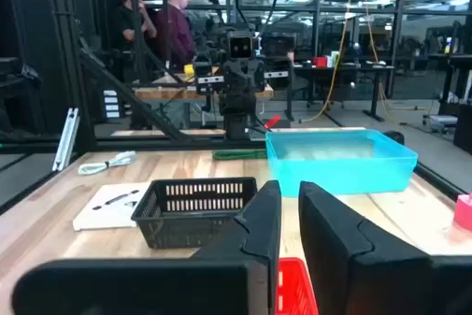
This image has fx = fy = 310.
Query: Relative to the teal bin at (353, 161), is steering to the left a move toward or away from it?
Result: Away from
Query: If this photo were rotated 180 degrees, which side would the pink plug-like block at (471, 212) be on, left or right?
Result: Left
